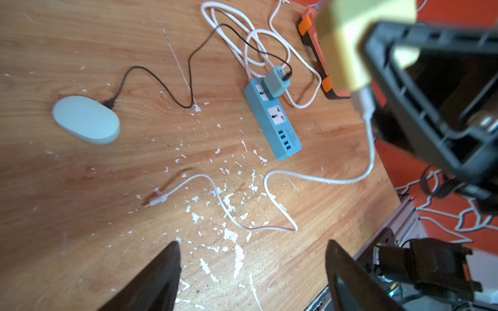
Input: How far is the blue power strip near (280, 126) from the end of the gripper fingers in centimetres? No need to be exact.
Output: roughly 26cm
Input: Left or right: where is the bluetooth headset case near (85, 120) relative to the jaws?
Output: left
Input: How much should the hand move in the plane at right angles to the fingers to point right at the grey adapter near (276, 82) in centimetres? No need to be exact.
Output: 4cm to the right / 5cm up
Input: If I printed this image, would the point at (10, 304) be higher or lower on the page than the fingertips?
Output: lower
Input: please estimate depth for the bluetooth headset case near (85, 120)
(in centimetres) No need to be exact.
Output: roughly 19cm
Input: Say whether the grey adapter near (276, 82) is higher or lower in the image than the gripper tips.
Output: higher
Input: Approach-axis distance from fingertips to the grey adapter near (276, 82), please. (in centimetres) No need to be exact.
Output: roughly 27cm
